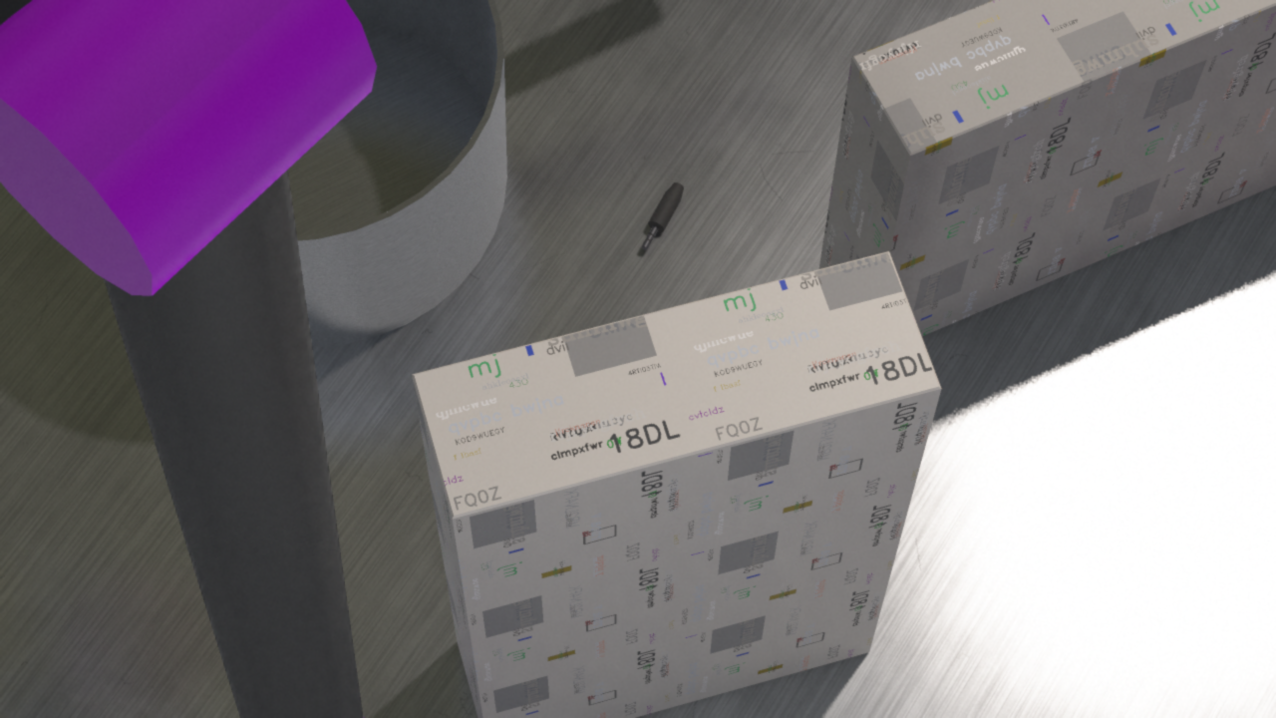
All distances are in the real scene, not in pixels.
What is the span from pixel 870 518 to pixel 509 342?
0.947ft

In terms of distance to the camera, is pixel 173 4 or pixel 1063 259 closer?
pixel 173 4

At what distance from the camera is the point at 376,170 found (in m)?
1.287

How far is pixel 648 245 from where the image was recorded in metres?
1.268

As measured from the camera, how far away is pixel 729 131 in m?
1.303

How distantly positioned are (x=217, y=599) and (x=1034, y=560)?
566 mm

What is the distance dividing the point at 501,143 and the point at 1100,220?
0.961 feet

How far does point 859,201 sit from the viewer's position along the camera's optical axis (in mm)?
1159

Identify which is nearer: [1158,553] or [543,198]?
[1158,553]

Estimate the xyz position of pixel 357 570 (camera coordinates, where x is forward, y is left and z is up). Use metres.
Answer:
(1.196, 0.133, -0.100)

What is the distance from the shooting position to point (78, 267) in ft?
4.153

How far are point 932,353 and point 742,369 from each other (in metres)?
0.345

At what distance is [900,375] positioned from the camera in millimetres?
920

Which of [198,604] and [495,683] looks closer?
[495,683]

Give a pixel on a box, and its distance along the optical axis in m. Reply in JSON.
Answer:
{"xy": [679, 494], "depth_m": 0.936}

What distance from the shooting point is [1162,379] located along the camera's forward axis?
1.244 metres

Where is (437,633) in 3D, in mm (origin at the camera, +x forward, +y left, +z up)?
(1183, 94, -129)

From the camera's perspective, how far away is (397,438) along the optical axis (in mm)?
1227
